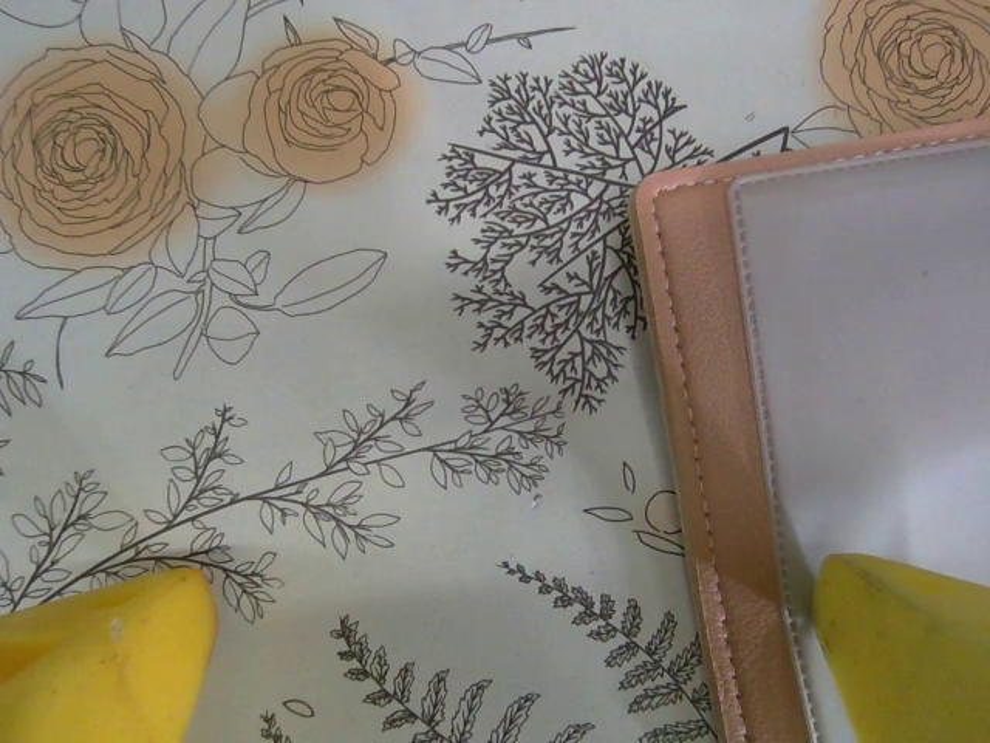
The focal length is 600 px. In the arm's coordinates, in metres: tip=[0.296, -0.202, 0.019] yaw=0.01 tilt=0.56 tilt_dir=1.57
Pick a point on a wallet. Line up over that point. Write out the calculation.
Wallet: pixel (815, 279)
Going straight down, the gripper lands at: (511, 586)
Error right in the picture ≈ 0.049 m
Error up in the picture ≈ 0.049 m
Picture right, in the arm's axes = (cos(yaw), sin(yaw)) = (cos(0.01), sin(0.01)) = (1.000, 0.010)
Picture up, in the arm's axes = (-sin(yaw), cos(yaw)) = (-0.010, 1.000)
Move = error right × picture right + error up × picture up = 0.049 × (1.000, 0.010) + 0.049 × (-0.010, 1.000) = (0.049, 0.049) m
Goal = tip + move = (0.296, -0.202) + (0.049, 0.049) = (0.345, -0.153) m
Length of the move = √(0.049² + 0.049²) = 0.069 m
Lined up already (within 0.02 m)? 0.069 ≥ 0.02, so no
